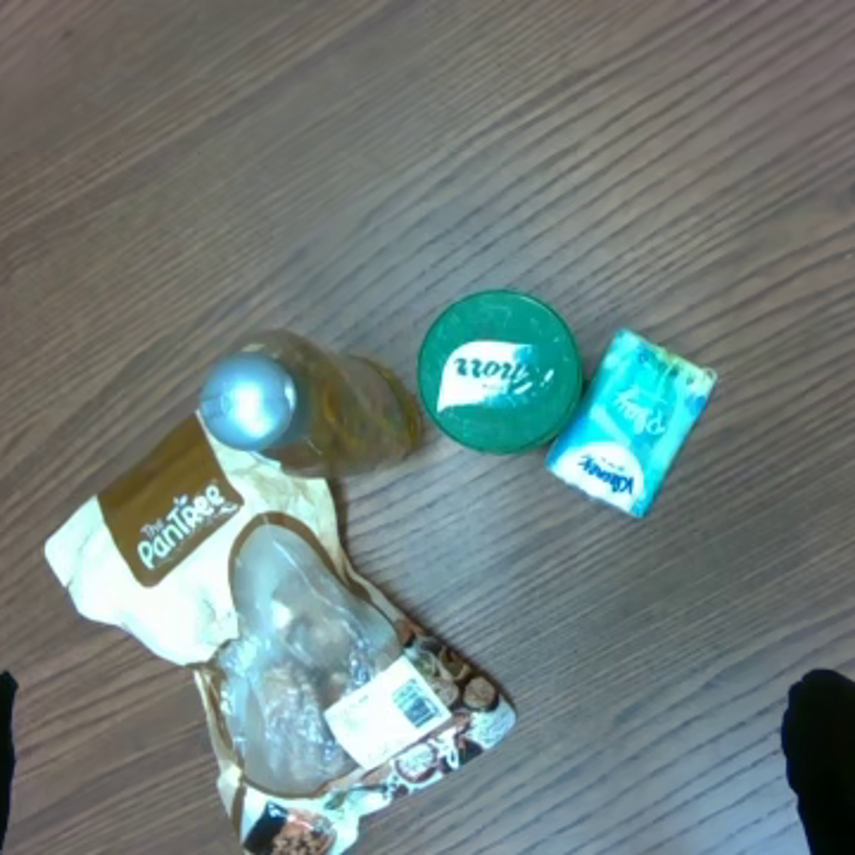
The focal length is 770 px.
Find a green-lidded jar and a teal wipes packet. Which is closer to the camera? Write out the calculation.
Green-lidded jar: at (502, 369), depth ≈ 29.9 cm
Teal wipes packet: at (611, 454), depth ≈ 35.2 cm
Comparison: 29.9 < 35.2
Closer to the camera: green-lidded jar
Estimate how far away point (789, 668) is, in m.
0.362
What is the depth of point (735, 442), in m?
0.367
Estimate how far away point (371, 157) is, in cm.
40.1
